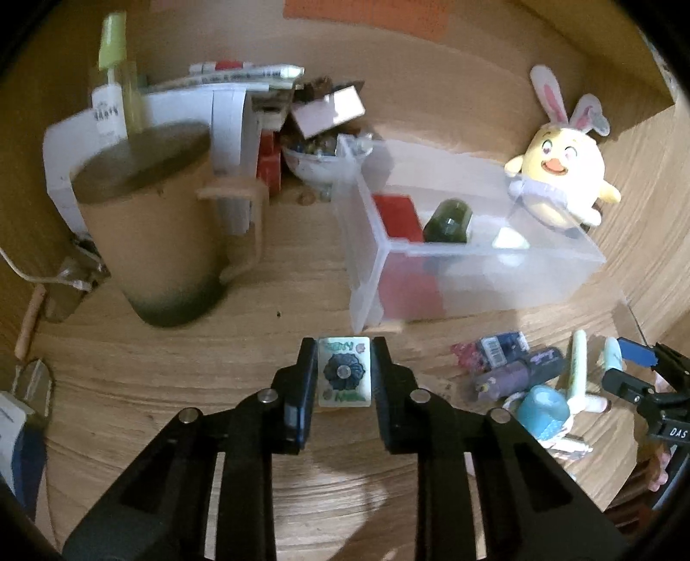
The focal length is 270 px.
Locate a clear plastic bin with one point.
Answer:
(475, 276)

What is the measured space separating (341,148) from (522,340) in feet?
0.738

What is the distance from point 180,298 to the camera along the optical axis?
0.142 metres

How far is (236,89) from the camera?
0.449 feet

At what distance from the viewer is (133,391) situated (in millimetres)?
120

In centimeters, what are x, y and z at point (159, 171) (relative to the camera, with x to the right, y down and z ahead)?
(-8.1, -4.7, 8.8)

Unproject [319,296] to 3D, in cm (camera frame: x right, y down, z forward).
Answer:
(-1.9, 1.3, 19.6)

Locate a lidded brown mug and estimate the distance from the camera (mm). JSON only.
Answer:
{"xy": [151, 242], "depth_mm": 106}

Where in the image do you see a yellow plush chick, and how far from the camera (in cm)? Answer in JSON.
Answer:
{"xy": [561, 181], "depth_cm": 27.4}

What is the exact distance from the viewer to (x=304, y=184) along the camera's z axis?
11.72 inches

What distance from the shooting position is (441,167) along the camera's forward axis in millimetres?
257

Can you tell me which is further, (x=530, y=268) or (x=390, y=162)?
(x=390, y=162)

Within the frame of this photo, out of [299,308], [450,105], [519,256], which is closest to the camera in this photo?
[519,256]

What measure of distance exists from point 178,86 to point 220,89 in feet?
0.200

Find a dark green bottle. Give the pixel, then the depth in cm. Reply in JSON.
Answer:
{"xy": [449, 218], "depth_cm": 21.2}

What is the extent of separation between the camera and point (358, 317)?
16.5 centimetres

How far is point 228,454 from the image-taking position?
50mm

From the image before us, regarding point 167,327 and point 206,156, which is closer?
point 206,156

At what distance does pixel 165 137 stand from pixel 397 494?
9.36 inches

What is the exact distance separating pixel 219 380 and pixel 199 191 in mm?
110

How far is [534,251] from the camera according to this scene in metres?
0.143
